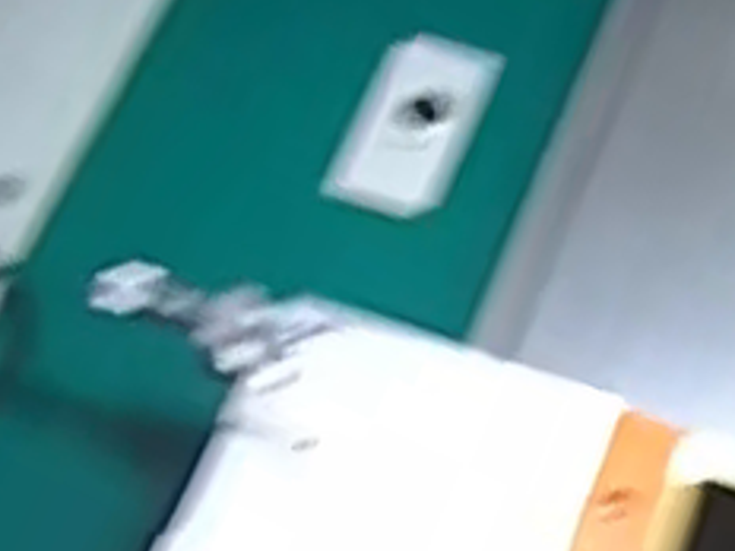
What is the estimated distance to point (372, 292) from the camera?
0.725 metres

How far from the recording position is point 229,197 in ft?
2.399

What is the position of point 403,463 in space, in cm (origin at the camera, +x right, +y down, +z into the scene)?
(1.1, 5.7, 58.4)

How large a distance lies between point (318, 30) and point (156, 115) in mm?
73

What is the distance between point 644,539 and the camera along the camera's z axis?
52.7 cm

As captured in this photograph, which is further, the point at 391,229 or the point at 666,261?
the point at 391,229

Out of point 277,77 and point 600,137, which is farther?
point 277,77

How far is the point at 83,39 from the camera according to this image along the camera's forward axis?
767 millimetres

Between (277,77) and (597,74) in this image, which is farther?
(277,77)

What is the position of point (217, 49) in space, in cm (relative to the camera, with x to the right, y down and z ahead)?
(-5.8, -8.7, 76.0)

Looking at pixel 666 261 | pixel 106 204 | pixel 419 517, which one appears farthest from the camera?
pixel 106 204

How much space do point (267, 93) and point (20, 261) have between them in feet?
0.376

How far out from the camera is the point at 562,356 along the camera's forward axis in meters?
0.624

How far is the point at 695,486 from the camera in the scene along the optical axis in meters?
0.533

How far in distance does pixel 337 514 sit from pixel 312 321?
6.2 centimetres

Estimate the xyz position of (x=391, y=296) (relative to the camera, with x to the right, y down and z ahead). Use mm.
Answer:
(9, 8, 726)

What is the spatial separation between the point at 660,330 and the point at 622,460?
0.100m

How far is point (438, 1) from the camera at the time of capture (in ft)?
2.545

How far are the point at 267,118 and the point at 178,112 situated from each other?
3.4 cm

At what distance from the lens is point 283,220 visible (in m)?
0.729

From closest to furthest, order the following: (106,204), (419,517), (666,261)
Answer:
(419,517), (666,261), (106,204)

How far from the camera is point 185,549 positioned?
1.810 feet

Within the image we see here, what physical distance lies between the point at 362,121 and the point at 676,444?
0.249 metres
